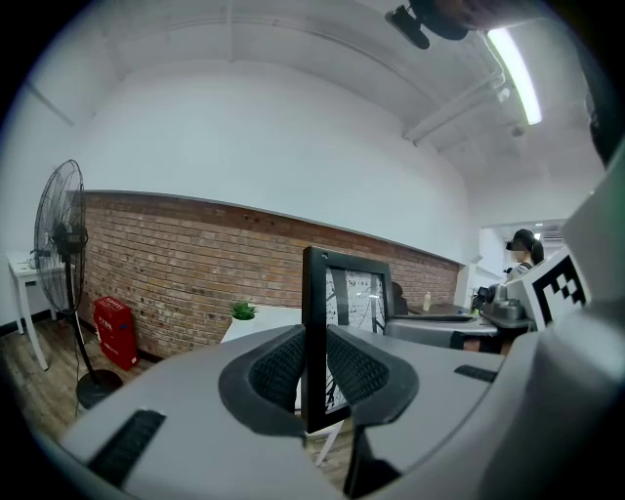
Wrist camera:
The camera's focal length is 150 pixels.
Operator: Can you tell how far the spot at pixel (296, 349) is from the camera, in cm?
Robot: 9.5
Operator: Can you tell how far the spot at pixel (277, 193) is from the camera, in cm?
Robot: 94.4
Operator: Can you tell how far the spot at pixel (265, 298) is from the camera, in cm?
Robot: 104.0
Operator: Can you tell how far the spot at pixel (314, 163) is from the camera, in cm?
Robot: 102.2
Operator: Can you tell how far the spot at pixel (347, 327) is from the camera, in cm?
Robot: 10.5
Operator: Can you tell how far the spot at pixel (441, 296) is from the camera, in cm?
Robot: 171.7
